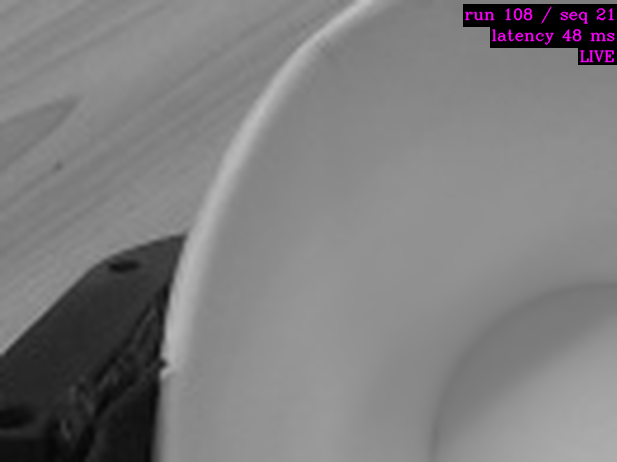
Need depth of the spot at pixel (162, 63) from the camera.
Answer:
approximately 8.2in
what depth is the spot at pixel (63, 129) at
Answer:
approximately 8.0in
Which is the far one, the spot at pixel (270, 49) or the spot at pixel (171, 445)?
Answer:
the spot at pixel (270, 49)
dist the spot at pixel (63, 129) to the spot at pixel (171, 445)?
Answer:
approximately 5.2in
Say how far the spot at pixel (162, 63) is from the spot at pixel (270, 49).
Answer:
approximately 0.8in
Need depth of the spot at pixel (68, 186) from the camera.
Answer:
approximately 7.9in
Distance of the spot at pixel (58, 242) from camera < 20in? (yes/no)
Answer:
yes
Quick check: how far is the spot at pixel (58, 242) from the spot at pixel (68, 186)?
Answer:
approximately 0.4in
